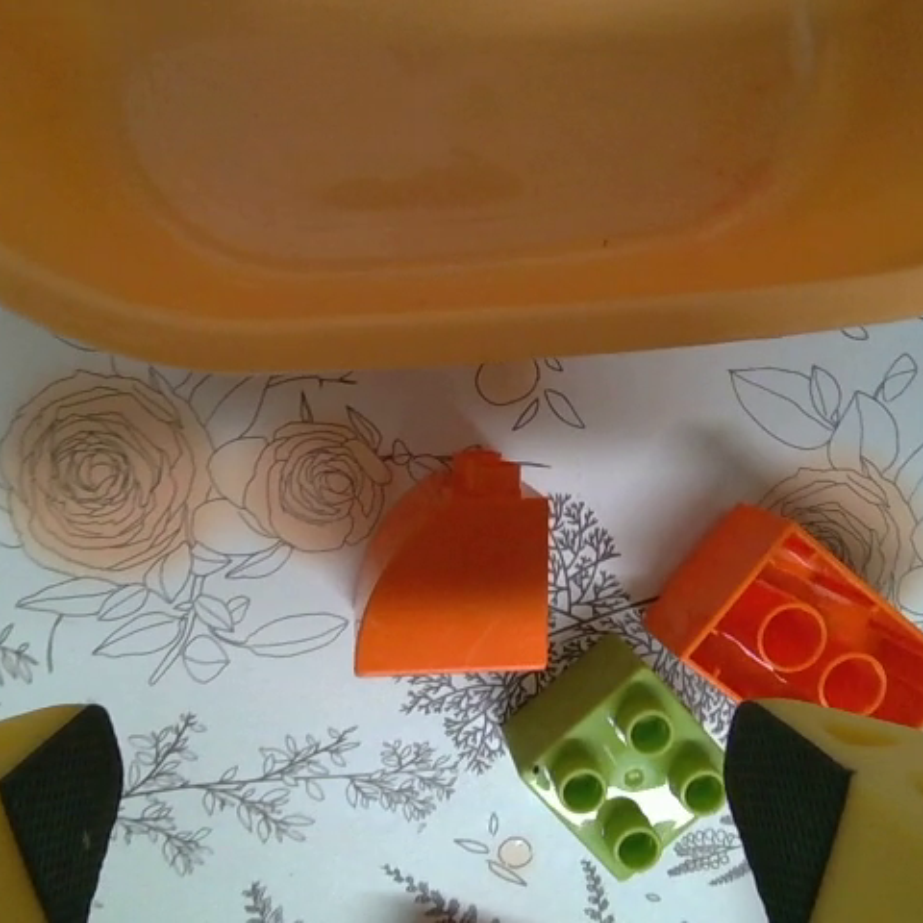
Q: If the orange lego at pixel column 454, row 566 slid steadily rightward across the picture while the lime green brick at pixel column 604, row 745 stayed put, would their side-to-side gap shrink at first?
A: yes
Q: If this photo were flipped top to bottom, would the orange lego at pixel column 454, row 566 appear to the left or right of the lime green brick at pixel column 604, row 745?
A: left
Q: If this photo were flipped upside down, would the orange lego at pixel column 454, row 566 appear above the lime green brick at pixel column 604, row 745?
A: no
